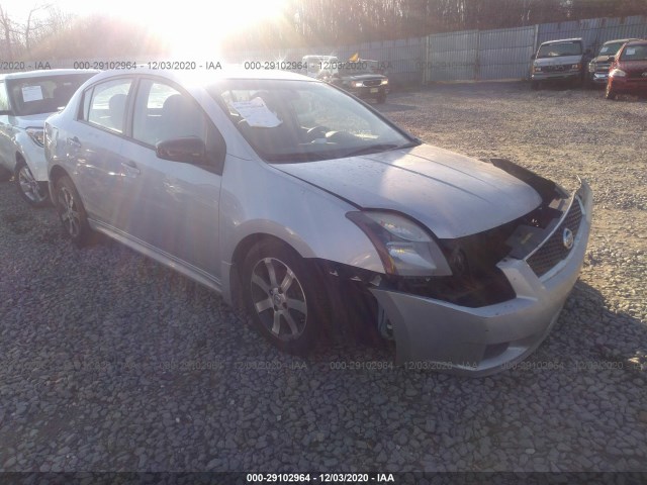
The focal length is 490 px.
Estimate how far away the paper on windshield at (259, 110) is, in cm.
332.6
